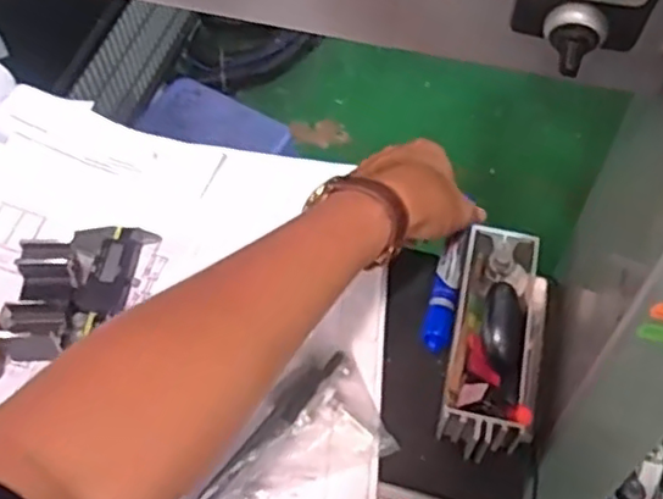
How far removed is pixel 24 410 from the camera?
31.2 centimetres

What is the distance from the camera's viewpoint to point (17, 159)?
61.4 centimetres

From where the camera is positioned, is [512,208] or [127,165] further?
[512,208]

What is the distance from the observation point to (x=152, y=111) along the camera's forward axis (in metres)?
1.520

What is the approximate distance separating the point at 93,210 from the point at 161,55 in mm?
1440

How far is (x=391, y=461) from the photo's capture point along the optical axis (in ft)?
1.687

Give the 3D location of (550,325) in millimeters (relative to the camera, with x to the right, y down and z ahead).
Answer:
(165, 57, 574)

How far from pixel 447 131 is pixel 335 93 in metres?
0.338

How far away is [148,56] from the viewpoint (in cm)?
187.1

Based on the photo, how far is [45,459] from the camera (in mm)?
305

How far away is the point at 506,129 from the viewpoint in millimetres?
1942

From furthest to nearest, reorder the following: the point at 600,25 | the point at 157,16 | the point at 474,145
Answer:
the point at 474,145, the point at 157,16, the point at 600,25

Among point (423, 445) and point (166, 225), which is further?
point (166, 225)

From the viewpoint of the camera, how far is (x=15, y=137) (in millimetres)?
623

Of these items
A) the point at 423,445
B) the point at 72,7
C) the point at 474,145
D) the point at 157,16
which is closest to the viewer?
the point at 423,445

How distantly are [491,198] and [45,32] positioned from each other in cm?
115.8

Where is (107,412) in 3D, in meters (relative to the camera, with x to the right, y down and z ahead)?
(-0.093, 0.067, 0.324)

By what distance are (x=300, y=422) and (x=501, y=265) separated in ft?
0.600

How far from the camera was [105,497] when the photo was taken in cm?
31.6

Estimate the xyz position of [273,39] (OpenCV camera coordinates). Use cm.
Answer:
(-16.4, -59.5, 212.4)

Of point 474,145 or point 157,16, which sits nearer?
point 157,16

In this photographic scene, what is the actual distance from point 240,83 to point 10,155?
1570 mm

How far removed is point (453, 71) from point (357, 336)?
160.0cm
